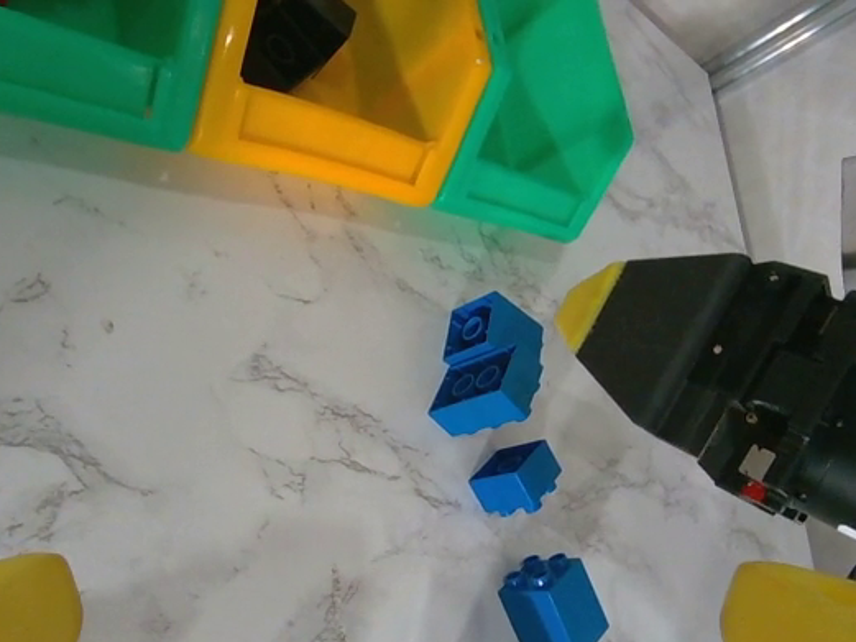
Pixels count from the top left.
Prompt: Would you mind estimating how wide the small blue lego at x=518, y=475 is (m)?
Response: 0.042 m or so.

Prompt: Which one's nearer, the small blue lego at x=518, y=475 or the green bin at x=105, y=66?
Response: The nearer one is the green bin.

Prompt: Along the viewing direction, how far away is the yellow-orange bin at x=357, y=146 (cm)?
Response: About 26.8 cm.

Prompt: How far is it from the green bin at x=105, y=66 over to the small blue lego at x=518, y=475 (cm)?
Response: roughly 22.8 cm

